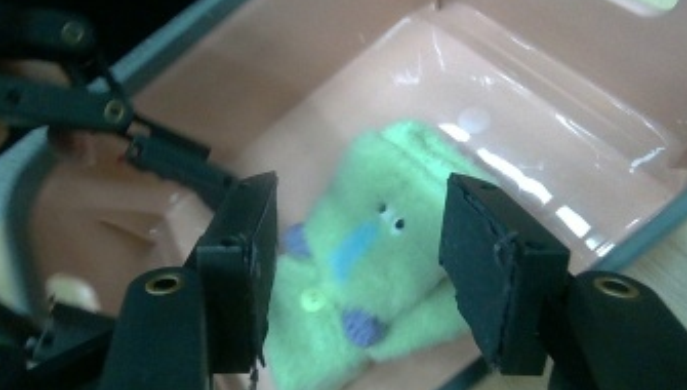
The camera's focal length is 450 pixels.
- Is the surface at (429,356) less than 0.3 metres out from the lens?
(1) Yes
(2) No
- 1
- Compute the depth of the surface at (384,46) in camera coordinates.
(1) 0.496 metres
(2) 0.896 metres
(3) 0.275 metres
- 3
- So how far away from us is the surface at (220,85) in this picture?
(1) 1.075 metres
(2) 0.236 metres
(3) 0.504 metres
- 2
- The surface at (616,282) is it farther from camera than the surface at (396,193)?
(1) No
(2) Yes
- 1
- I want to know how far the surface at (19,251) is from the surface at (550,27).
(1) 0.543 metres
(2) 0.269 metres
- 2
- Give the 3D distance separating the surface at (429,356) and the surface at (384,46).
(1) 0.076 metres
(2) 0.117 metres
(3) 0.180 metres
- 3
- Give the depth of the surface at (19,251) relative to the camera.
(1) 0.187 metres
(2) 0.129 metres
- 1
